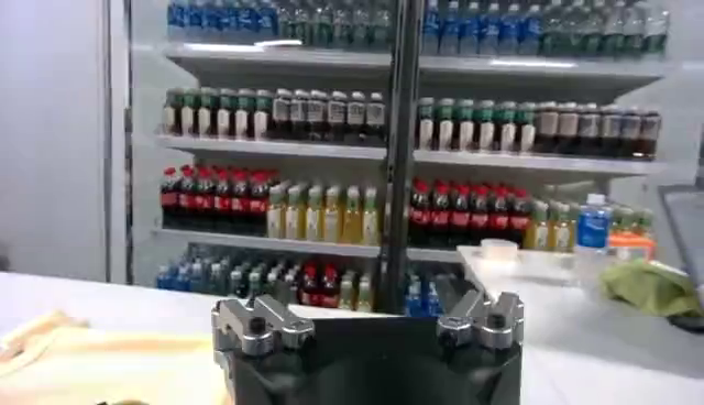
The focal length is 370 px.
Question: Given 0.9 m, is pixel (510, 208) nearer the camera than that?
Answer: no

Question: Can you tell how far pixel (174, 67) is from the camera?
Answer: 1.49 m

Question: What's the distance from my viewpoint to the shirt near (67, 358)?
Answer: 0.41 m

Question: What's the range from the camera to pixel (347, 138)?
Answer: 1.39 m

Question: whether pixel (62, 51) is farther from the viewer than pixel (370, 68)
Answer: yes

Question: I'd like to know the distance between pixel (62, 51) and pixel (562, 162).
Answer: 2.55 m

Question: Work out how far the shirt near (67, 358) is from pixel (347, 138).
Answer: 1.11 m

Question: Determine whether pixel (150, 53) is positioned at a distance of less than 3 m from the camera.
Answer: yes

